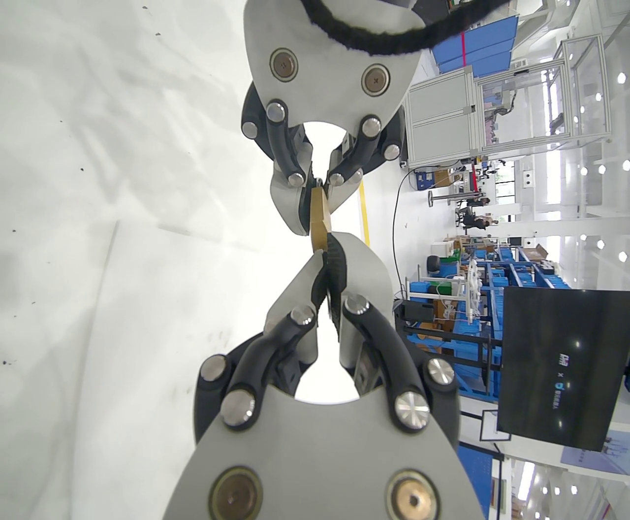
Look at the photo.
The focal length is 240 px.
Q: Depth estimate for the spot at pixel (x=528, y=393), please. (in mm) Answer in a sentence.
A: In camera coordinates, the spot at pixel (x=528, y=393) has a depth of 1794mm.
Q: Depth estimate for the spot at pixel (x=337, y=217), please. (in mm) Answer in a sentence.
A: In camera coordinates, the spot at pixel (x=337, y=217) has a depth of 437mm.
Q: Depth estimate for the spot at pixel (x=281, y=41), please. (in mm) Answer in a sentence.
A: In camera coordinates, the spot at pixel (x=281, y=41) has a depth of 99mm.
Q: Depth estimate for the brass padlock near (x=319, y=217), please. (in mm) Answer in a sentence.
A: In camera coordinates, the brass padlock near (x=319, y=217) has a depth of 145mm.
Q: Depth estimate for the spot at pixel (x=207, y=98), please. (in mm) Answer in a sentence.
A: In camera coordinates, the spot at pixel (x=207, y=98) has a depth of 232mm.
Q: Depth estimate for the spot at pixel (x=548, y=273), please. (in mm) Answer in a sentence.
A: In camera coordinates, the spot at pixel (x=548, y=273) has a depth of 4061mm.
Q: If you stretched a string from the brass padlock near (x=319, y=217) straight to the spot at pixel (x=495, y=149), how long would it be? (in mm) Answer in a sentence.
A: Between the brass padlock near (x=319, y=217) and the spot at pixel (x=495, y=149), the distance is 3129mm.
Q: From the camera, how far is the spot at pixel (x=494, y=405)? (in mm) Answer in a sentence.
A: The photo places the spot at pixel (x=494, y=405) at a depth of 2307mm.
